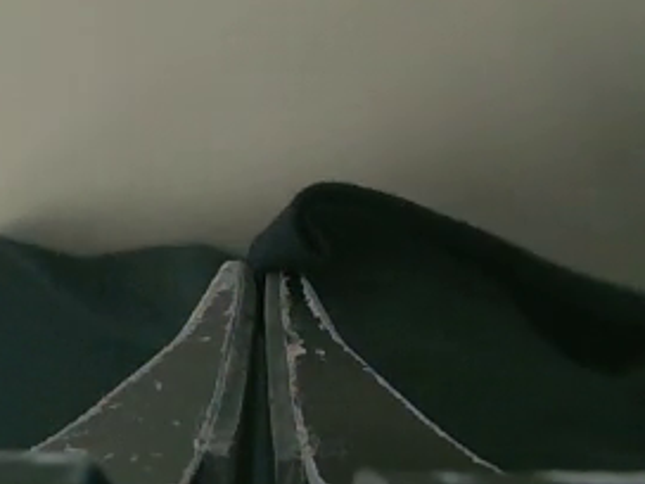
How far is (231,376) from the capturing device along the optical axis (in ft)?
0.32

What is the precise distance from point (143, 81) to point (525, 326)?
0.17m

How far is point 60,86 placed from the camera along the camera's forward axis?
1.128 feet

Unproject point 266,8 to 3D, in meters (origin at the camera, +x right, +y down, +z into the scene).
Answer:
(-0.018, -0.074, 0.288)

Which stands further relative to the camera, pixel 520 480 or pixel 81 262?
pixel 81 262

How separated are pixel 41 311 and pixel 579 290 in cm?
18.9

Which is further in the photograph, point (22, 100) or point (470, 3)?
point (22, 100)

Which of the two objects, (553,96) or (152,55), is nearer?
(553,96)

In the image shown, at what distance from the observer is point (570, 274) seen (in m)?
0.22

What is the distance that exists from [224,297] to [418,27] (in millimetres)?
152

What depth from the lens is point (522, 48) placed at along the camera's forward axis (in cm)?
23.7

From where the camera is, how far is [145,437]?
82mm

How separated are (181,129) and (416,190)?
3.64 inches

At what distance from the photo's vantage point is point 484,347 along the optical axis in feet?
0.69

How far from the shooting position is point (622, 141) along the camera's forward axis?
0.729 feet

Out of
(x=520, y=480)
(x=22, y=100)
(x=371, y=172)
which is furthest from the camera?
(x=22, y=100)

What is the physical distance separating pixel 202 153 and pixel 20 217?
9.5 centimetres

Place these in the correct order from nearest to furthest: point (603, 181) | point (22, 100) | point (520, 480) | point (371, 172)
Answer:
point (520, 480) < point (603, 181) < point (371, 172) < point (22, 100)

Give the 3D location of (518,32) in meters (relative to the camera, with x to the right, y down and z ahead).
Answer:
(0.051, -0.054, 0.239)

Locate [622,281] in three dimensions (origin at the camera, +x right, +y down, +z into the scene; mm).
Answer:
(70, 9, 220)

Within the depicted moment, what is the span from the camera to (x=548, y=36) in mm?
234

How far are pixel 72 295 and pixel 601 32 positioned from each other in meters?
0.19

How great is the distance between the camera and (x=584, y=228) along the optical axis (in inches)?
8.91
